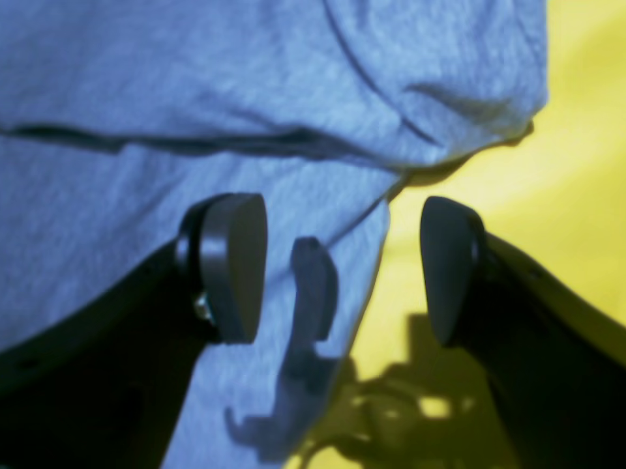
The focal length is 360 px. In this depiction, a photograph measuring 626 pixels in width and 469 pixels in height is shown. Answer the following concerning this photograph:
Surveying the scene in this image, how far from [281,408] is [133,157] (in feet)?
0.551

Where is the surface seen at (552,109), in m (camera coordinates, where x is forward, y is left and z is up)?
(0.187, -0.132, 0.069)

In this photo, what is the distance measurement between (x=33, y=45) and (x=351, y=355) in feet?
0.873

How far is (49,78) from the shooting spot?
8.74 inches

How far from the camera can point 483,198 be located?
7.52 inches

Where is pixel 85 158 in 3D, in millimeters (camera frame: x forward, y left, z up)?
(224, 136, 46)

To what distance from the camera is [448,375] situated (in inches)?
7.54

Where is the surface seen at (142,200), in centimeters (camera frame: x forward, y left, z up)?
(21.8, 10.0, 2.0)

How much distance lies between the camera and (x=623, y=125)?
181 mm

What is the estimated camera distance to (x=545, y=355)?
0.201 feet

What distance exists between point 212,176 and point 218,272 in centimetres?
14.2

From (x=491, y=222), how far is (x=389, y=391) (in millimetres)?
109

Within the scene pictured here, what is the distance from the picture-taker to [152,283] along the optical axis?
73mm

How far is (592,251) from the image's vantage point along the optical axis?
0.181 metres

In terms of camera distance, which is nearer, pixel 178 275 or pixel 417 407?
pixel 178 275

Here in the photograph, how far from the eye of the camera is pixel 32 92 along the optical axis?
0.222 metres

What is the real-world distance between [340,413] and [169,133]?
18.4cm

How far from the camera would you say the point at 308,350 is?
0.199 metres

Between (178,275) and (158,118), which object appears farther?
(158,118)
